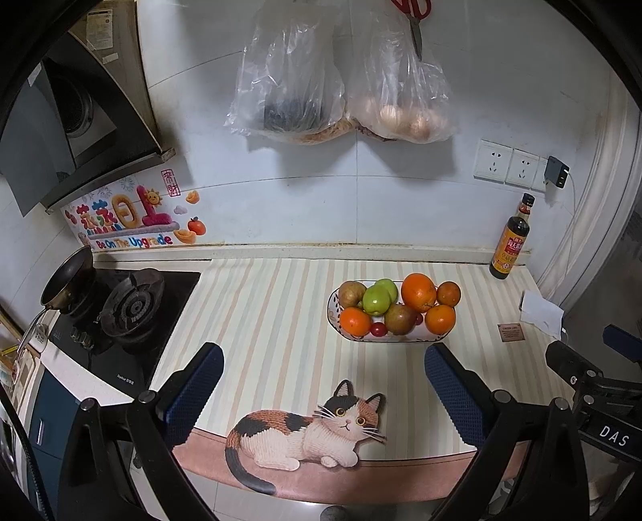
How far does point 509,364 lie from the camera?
1.259 feet

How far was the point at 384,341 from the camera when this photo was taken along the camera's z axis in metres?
0.463

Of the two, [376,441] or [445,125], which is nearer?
[445,125]

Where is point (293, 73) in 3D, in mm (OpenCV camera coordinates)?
(-42, -277, 259)

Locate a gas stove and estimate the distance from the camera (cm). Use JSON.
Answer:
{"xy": [133, 309], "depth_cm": 54.0}

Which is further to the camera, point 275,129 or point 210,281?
point 210,281

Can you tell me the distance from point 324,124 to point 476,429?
0.421 m

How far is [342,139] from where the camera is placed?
43.0cm

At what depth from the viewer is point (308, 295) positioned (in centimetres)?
56.8

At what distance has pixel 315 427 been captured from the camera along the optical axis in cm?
35.9

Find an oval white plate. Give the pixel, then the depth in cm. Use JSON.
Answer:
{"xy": [334, 320], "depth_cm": 49.2}

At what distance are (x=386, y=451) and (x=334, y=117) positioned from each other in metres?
0.559

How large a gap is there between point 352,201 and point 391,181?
9.9cm

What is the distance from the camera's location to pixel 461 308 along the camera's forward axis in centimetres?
50.2

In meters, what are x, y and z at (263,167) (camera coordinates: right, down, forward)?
(-0.130, -0.228, 0.488)

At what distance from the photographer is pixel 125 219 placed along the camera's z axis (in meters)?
0.616

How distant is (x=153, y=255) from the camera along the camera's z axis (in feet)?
2.296

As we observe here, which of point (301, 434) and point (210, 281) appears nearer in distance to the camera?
point (301, 434)

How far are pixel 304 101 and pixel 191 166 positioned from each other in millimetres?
342

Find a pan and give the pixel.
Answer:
[66, 281]
